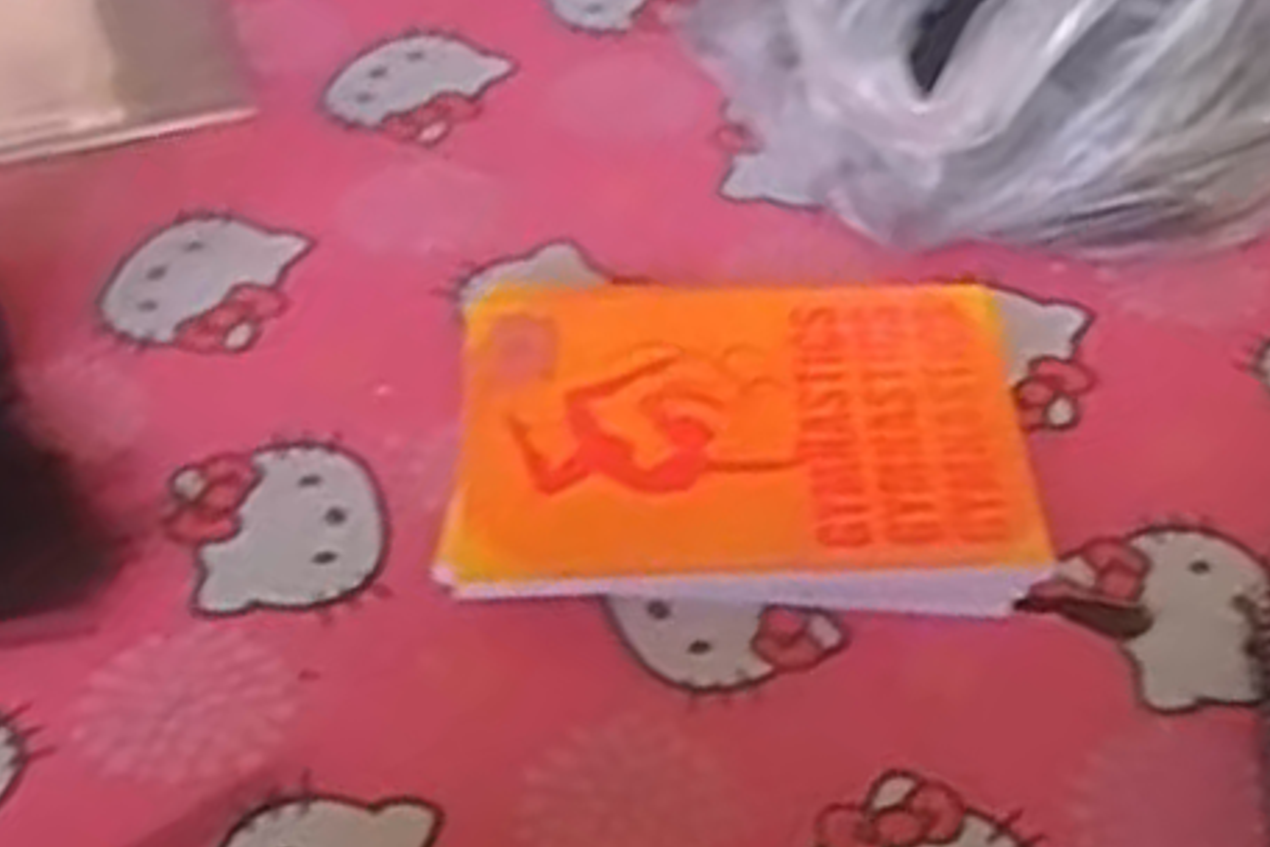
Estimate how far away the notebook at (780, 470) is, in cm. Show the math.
Edges: (437, 534), (1050, 531)
Actual span: about 22.2 cm
Span in pixels = sqrt((1050 - 437)^2 + (534 - 531)^2) = 613 px
Focal length: about 1880 px
Depth = focal length * actual span / span in pixels = 1880 * 22.2 / 613 = 68.1 cm
